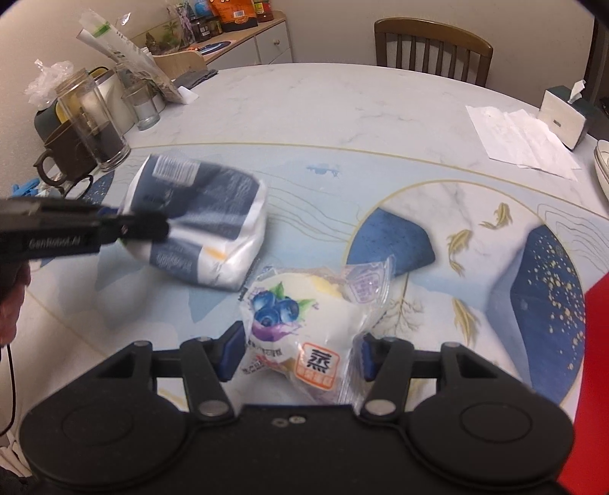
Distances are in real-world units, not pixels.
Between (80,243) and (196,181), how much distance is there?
0.314ft

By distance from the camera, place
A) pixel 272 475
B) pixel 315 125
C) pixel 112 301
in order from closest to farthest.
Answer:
1. pixel 272 475
2. pixel 112 301
3. pixel 315 125

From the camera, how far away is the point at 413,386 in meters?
0.16

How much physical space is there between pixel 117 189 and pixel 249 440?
1.336 ft

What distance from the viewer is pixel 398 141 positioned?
0.995ft

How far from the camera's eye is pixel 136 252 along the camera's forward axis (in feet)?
0.64

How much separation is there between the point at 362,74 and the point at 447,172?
0.29m

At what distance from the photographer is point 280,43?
86.8 cm

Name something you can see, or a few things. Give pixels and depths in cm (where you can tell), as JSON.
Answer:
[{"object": "clear-wrapped blueberry bun", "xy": [301, 320]}, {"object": "mat", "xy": [419, 190], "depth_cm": 25.7}, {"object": "mug", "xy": [68, 152], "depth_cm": 34.4}]

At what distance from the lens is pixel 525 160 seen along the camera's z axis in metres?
0.26

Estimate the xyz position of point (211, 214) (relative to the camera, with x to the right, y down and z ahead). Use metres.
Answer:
(-0.065, -0.034, 0.203)

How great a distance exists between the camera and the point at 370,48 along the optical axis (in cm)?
87.6

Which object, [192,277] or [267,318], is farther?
[192,277]

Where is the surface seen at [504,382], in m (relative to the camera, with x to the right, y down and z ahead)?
(0.054, 0.032, 0.054)

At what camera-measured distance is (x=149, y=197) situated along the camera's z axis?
0.608ft

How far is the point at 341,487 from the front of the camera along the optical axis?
3.6 cm

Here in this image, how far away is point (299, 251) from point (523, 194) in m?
0.26

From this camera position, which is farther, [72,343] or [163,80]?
[163,80]
